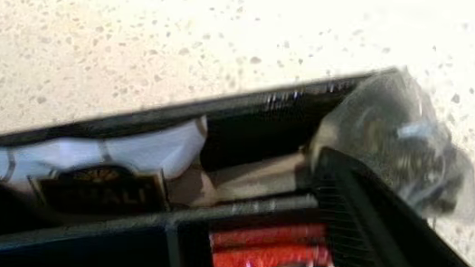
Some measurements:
- Which would the camera see as farther away: the surface at <64, 86> or the translucent tea bag at <392, 142>? Reply in plain English.
- The surface at <64, 86>.
- How far is the surface at <303, 103> from me, looking through this camera? I need it in centimeters. Reply in plain English.
- Roughly 21.0 cm from the viewpoint.
- Between the white sachet at <94, 164> and the surface at <362, 250>, how far is it? I need it in centimeters. Reply in plain English.
- That's roughly 12.1 cm.
- The surface at <303, 103> from the translucent tea bag at <392, 142>, distance? I need it in centimeters. Reply in plain English.
- It's about 3.2 cm.
